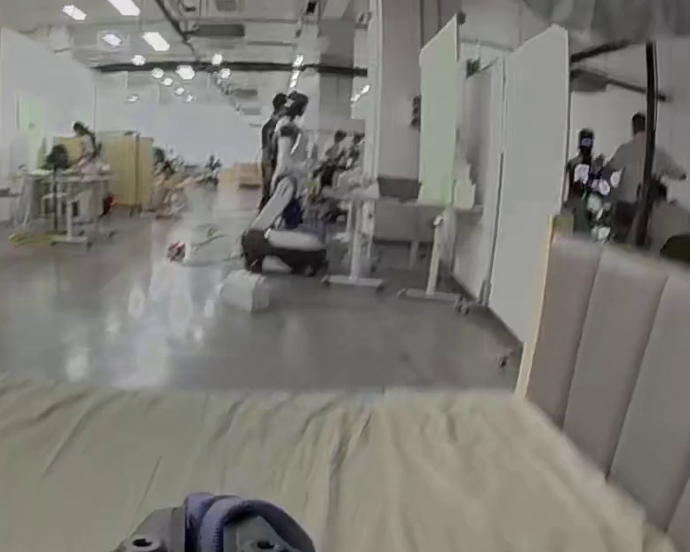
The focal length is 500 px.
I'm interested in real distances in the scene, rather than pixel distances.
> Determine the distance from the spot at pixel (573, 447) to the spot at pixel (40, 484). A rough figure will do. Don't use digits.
seventy-seven centimetres
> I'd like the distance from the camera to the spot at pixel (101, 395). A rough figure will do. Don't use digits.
seventy-six centimetres
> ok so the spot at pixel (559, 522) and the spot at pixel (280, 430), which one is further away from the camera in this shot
the spot at pixel (280, 430)
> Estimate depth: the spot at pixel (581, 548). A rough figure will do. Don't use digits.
fifty centimetres
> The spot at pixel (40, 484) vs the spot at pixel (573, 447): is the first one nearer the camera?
yes
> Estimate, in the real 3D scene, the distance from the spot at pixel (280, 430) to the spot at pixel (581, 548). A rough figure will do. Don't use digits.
forty-five centimetres
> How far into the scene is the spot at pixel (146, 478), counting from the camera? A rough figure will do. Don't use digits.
fifty-seven centimetres
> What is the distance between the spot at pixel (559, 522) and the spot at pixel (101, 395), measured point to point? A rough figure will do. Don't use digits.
seventy-two centimetres
